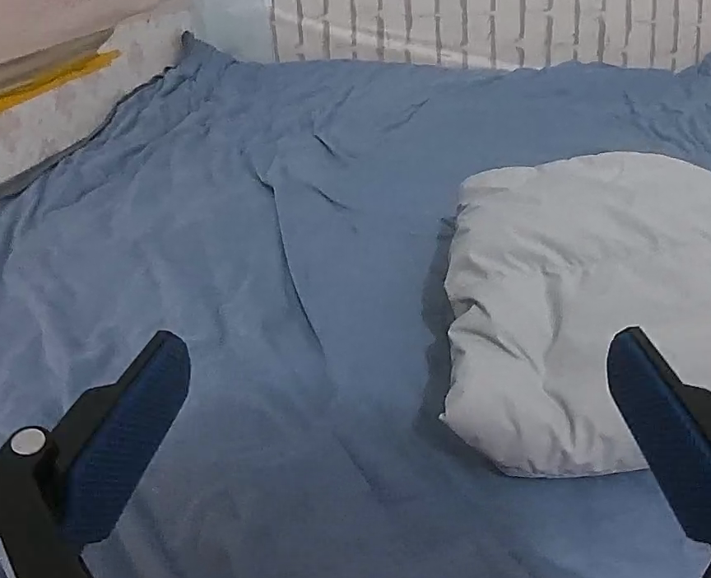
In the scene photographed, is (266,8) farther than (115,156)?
Yes

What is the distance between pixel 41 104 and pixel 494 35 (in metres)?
1.312

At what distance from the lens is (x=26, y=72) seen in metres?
0.811

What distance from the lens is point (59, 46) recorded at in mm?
886

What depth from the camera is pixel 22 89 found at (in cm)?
81.2

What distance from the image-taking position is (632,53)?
1.394m

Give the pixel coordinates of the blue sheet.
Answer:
(248, 262)

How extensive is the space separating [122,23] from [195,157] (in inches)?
26.10

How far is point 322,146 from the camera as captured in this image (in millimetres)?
752

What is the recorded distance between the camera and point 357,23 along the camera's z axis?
150.3cm

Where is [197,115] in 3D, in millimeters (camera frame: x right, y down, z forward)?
(-304, -317, 913)

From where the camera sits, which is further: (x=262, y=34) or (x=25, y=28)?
(x=262, y=34)

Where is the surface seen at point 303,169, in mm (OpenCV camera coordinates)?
(-71, -159, 684)

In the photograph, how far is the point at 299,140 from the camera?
775mm

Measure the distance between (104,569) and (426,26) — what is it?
5.318 ft

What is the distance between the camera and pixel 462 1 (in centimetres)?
140.4

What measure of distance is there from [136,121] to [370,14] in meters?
0.926

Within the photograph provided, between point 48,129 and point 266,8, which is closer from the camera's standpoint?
point 48,129

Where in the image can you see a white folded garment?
[685, 303]
